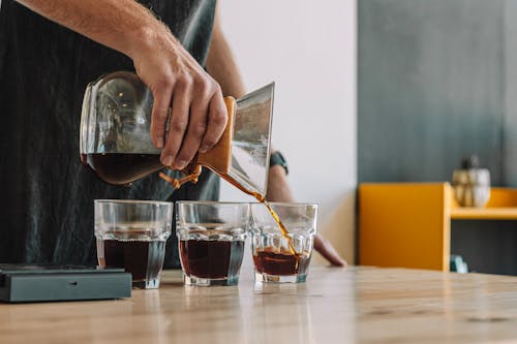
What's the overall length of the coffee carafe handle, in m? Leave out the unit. 0.08
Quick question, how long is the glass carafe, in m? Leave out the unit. 0.21
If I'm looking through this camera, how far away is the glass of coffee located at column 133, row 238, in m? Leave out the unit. 1.37
